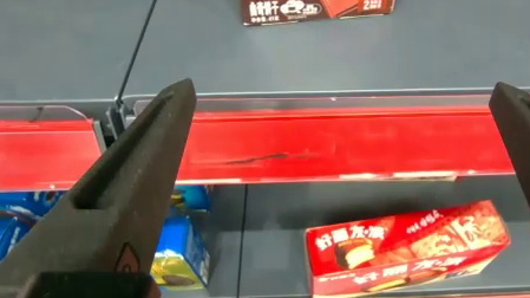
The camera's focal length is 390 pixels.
Operator: I'd like the real length of the red box, please. Answer in a sentence.
Robot: I make the red box about 245 mm.
Operator: Work out how far the red box is from the camera's viewpoint. Tell me briefly.
Robot: Roughly 462 mm from the viewpoint.
